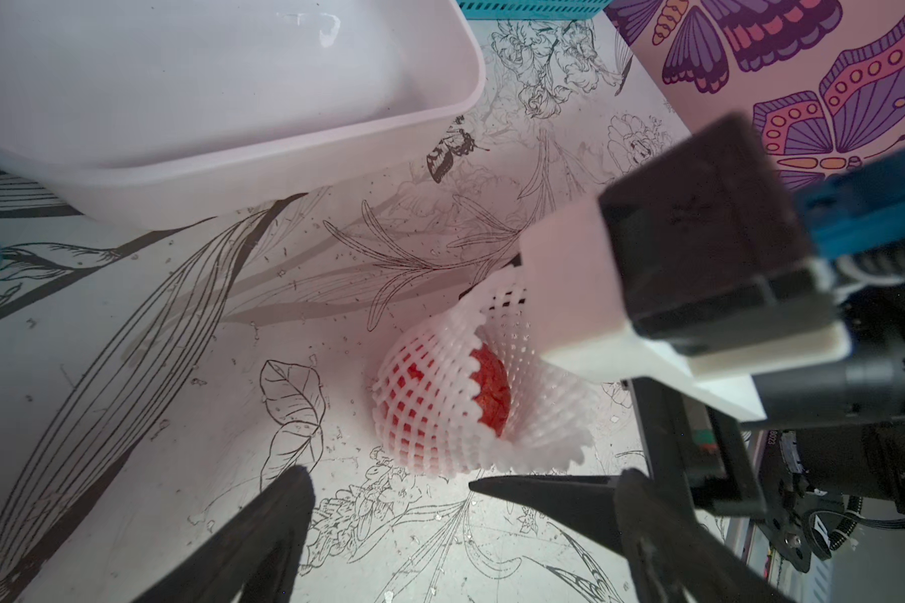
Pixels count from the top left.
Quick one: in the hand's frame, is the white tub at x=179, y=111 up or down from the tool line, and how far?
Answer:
89 millimeters up
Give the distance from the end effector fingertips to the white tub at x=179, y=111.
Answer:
244 millimeters
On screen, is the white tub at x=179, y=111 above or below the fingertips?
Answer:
above
